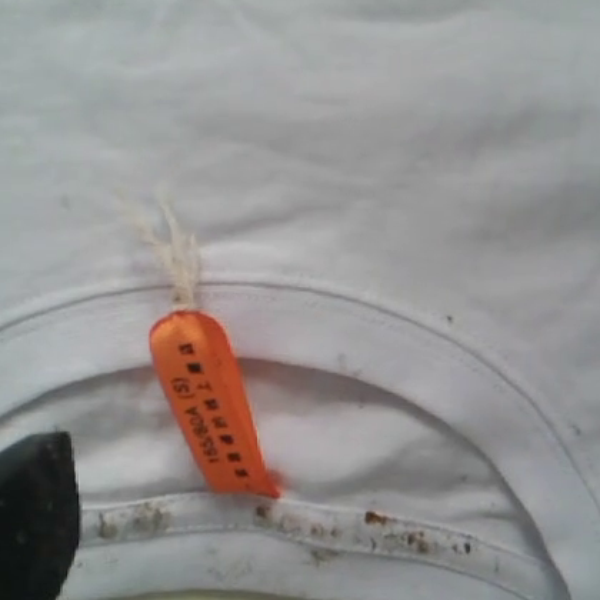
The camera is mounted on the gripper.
> Do you know how wide the tag is in inches?
About 0.6 inches.
> The tag is how far from the camera in inches?
About 5.9 inches.
